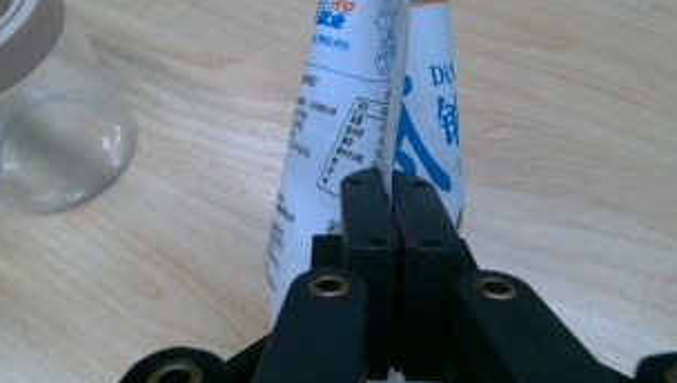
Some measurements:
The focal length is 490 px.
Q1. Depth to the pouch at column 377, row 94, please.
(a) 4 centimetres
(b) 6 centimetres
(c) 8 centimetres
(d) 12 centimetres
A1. (d) 12 centimetres

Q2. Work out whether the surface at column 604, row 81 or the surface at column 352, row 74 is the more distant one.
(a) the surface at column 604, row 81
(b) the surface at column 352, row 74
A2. (a) the surface at column 604, row 81

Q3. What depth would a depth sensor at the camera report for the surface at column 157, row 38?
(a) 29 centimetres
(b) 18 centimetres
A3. (a) 29 centimetres

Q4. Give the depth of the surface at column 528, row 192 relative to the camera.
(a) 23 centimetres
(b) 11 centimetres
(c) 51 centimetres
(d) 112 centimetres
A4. (a) 23 centimetres

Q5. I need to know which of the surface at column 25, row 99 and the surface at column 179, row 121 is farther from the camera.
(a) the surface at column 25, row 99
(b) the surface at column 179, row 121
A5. (b) the surface at column 179, row 121

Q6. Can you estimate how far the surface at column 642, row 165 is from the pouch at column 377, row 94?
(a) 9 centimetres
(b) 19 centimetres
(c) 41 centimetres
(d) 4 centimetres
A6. (b) 19 centimetres

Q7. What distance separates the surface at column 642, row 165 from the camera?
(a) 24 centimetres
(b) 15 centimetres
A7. (a) 24 centimetres

